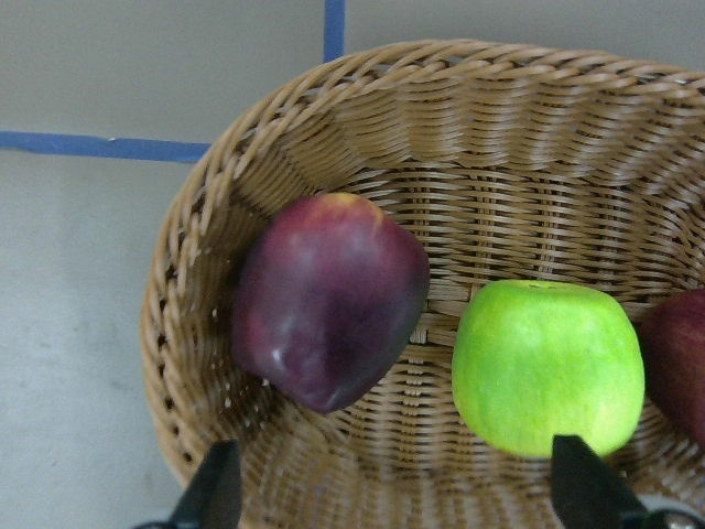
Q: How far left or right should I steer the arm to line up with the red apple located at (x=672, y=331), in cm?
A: 14 centimeters right
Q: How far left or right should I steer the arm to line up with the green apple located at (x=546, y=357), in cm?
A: 6 centimeters right
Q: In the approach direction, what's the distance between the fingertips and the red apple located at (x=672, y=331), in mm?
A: 84 millimeters
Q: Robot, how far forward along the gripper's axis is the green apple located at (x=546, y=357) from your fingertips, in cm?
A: 5 centimeters
